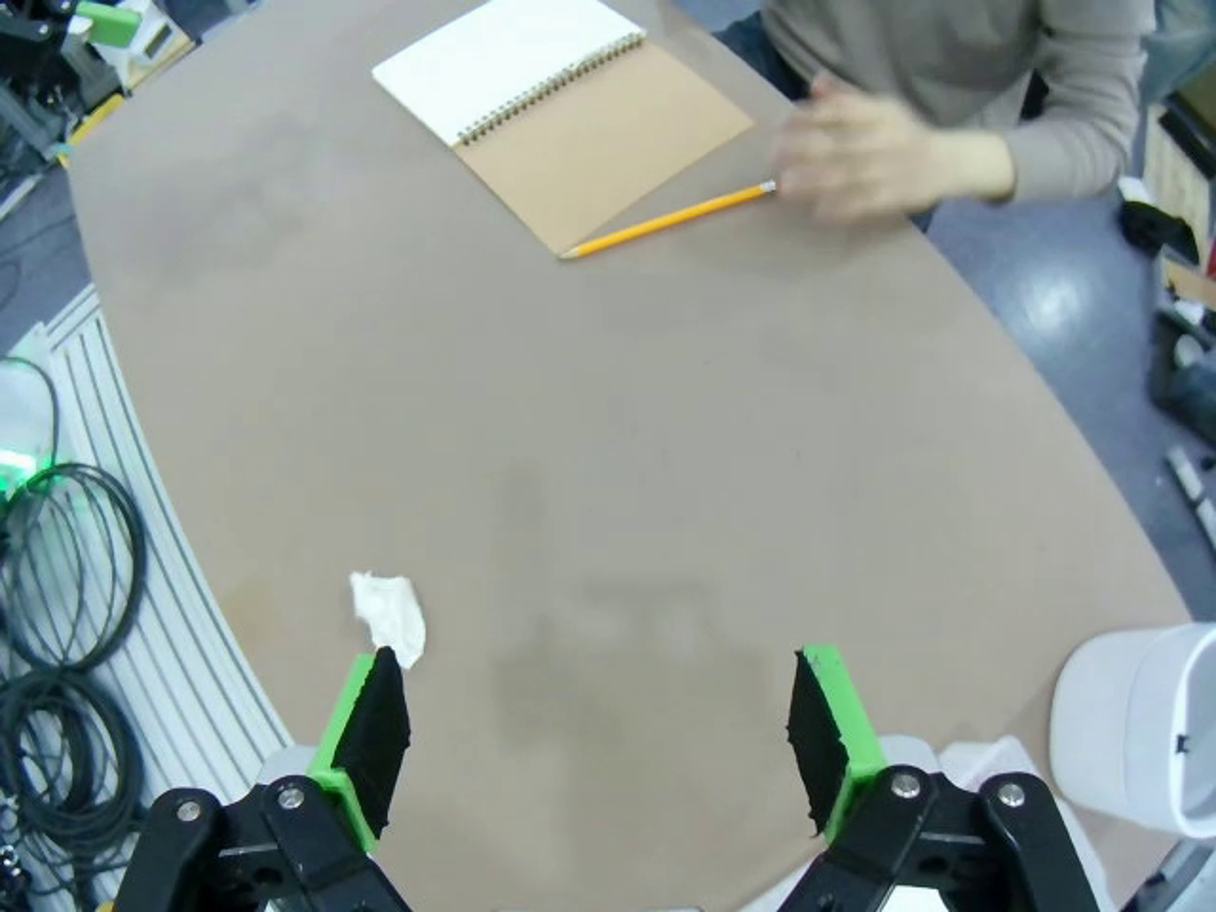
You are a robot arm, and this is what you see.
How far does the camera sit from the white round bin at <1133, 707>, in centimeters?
That's 31.0 cm.
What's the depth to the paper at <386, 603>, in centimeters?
Close to 42.6 cm.
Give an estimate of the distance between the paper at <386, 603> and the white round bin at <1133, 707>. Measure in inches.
Just about 18.7 in.
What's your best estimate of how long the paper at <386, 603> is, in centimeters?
close to 6.2 cm
